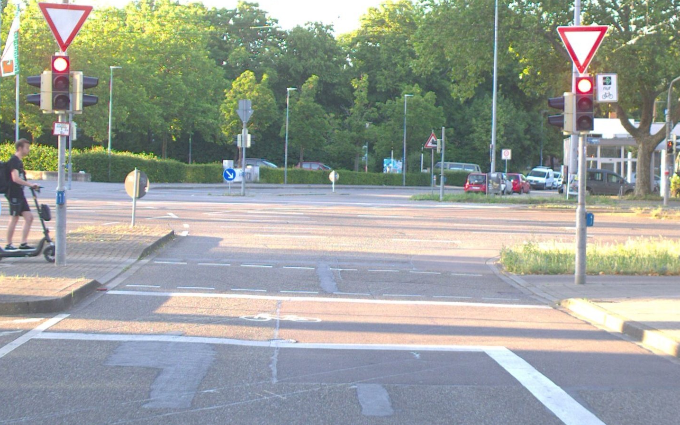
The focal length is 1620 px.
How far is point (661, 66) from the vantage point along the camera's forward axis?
240 ft

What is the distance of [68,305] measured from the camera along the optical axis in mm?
17441

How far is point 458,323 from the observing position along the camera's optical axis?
1794 centimetres

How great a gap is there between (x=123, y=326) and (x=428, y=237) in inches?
821

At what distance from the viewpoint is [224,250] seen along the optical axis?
29968 mm

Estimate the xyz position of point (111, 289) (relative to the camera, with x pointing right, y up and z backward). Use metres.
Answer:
(-2.91, -0.97, -20.66)

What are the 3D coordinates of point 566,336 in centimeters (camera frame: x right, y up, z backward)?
(234, -127, -1679)

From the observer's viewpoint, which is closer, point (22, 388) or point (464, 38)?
point (22, 388)

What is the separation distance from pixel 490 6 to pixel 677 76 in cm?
942

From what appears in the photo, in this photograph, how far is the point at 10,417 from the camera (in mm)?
10261

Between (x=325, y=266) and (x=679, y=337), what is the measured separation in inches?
459

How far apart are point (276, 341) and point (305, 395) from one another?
12.6 ft

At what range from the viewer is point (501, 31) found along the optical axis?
76.1m

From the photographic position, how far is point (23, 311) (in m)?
17.0

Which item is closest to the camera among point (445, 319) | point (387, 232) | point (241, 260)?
point (445, 319)

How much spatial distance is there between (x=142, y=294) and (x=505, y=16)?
58263 millimetres

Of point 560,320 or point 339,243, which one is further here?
point 339,243

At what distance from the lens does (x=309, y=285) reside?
23.0 m

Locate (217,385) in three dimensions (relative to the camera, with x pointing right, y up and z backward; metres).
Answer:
(-0.91, -1.27, -12.01)

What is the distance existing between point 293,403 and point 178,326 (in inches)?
213

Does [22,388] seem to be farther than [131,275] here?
No

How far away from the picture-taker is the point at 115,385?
11833 mm

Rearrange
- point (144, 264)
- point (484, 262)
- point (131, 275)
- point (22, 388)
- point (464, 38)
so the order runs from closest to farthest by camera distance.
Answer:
1. point (22, 388)
2. point (131, 275)
3. point (144, 264)
4. point (484, 262)
5. point (464, 38)
